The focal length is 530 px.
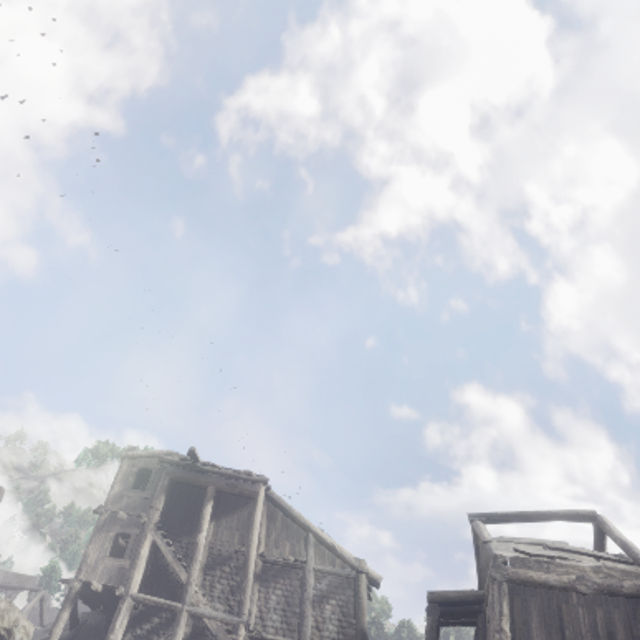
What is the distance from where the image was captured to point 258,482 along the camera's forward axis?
25759mm

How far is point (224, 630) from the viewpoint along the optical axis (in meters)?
22.4

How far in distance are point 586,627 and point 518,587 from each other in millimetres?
1974

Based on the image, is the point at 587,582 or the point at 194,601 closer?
the point at 587,582

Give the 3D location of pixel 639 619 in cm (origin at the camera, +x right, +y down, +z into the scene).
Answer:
(944, 879, 1857)

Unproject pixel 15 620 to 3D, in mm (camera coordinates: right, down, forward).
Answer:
(-10125, 9678, 18149)

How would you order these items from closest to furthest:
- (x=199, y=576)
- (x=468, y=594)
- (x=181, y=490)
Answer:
(x=468, y=594) → (x=199, y=576) → (x=181, y=490)

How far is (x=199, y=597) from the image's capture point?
23.0 metres

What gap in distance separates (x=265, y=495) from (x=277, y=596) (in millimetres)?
4230

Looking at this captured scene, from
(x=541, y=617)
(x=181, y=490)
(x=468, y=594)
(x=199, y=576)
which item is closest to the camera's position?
(x=541, y=617)

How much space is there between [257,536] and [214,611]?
11.9 ft

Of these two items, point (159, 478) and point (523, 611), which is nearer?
point (523, 611)

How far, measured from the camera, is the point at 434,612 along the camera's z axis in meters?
23.7

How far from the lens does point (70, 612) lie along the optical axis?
23.1 m

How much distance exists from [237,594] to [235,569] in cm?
96

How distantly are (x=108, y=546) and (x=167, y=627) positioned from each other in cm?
420

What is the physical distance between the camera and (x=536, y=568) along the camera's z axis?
19693mm

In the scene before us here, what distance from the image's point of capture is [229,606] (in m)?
23.0

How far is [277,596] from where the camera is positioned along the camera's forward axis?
25.4 m

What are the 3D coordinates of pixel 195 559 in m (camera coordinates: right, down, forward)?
(-5.45, 9.84, 23.63)

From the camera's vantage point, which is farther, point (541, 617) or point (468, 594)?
point (468, 594)

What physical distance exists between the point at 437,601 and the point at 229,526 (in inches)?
379

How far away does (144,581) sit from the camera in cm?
2450
